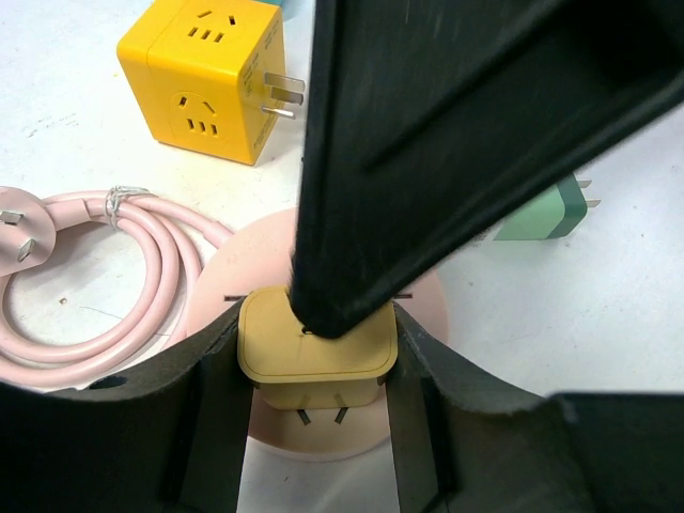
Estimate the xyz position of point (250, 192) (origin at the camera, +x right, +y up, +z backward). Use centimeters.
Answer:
(-4.7, 3.5, -22.0)

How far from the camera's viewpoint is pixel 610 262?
21.3 cm

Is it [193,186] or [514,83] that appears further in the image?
[193,186]

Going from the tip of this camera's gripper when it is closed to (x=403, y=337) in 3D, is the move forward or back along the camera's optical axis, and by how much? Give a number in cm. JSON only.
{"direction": "back", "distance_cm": 4.2}

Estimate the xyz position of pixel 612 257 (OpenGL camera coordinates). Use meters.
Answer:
(0.141, 0.001, -0.215)

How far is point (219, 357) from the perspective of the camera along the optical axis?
0.095 metres

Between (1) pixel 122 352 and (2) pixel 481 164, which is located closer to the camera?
(2) pixel 481 164

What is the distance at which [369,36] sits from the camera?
68mm

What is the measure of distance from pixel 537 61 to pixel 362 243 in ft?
0.135

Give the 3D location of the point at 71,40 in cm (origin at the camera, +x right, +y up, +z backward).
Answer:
(-17.6, 14.3, -27.0)

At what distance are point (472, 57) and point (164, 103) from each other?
0.179m

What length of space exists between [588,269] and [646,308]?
0.031 meters

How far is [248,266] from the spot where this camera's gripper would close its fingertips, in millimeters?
39

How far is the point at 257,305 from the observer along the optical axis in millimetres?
113

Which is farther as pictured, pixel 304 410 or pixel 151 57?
pixel 151 57

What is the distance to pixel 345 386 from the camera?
11.3cm

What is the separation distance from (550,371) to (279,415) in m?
0.121

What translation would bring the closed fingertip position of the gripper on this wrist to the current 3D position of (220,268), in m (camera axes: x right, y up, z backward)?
(-0.042, 0.014, -0.017)

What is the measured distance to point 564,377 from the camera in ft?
0.597

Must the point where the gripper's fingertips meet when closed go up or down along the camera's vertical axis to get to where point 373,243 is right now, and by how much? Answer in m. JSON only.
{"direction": "up", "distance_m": 0.021}

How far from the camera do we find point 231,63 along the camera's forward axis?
181mm

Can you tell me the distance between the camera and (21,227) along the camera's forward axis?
0.567 ft

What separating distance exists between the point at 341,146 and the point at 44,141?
23.0 centimetres

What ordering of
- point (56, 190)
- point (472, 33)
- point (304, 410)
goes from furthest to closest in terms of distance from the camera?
1. point (56, 190)
2. point (304, 410)
3. point (472, 33)

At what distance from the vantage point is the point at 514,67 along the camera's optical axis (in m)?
0.067

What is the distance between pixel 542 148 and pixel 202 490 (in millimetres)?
91

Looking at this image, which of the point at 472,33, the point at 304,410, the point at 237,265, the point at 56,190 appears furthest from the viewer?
the point at 56,190
